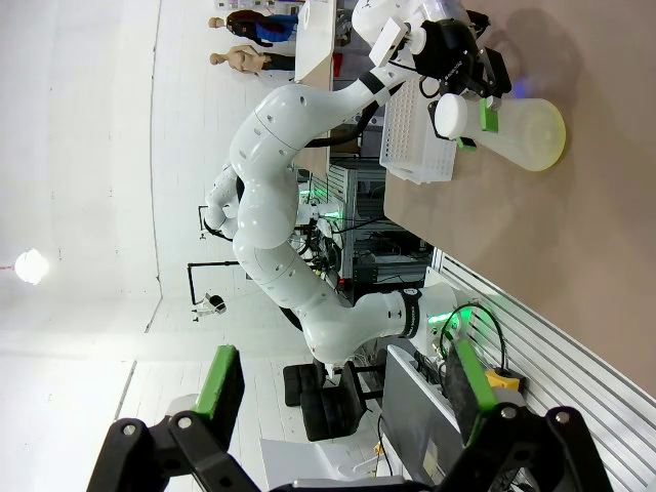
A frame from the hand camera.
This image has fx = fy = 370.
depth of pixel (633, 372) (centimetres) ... 30.6
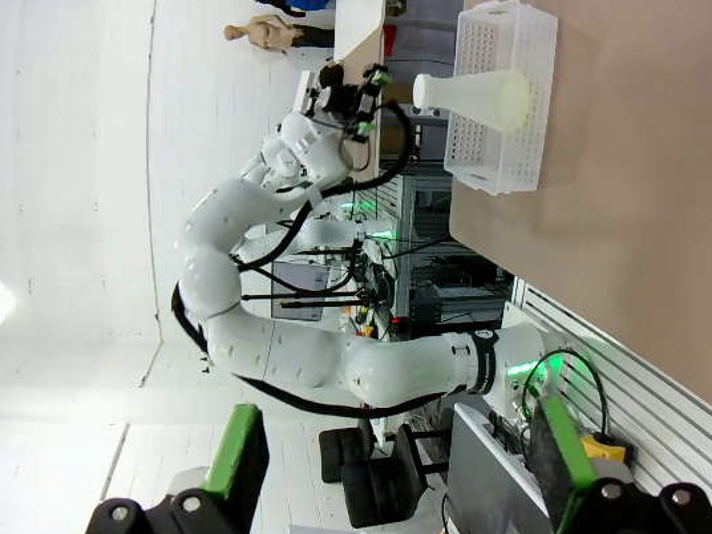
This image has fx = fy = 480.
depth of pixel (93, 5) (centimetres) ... 378.6
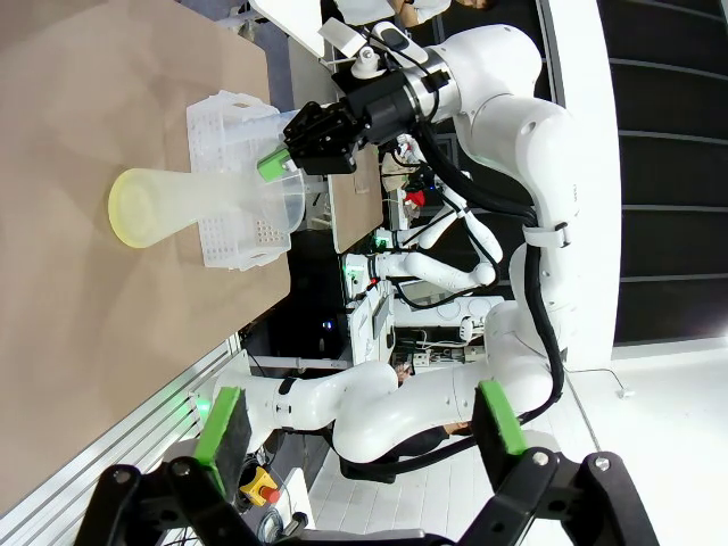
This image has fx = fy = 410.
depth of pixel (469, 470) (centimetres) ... 312.3
